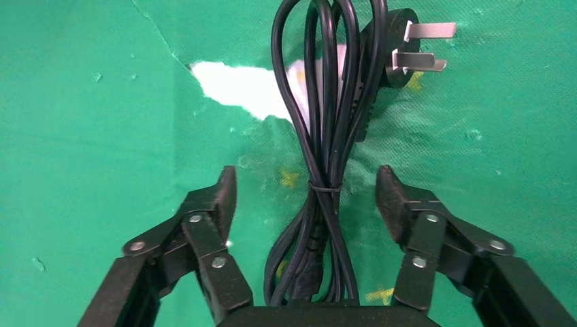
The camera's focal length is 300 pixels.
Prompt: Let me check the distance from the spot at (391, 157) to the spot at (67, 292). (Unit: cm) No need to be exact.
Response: Approx. 31 cm.

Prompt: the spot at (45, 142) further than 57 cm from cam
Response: No.

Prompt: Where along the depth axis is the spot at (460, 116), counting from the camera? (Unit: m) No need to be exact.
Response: Approx. 0.17 m.

